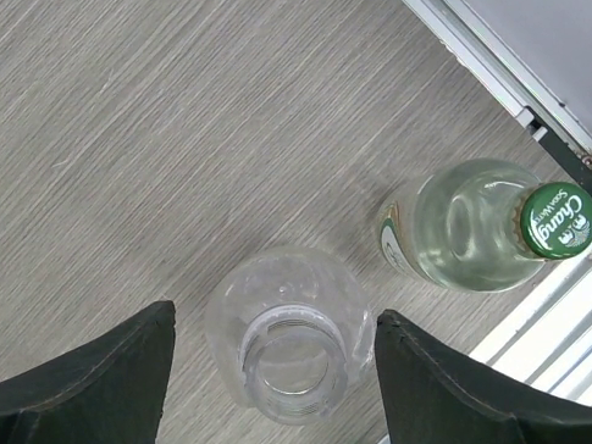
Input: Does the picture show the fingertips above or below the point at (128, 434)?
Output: In the picture, the fingertips are above the point at (128, 434).
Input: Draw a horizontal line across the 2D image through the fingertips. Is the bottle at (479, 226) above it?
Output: Yes.
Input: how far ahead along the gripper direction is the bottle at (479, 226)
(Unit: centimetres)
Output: Close to 5.9 centimetres.
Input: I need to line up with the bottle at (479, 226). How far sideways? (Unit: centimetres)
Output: Something like 8.6 centimetres right.
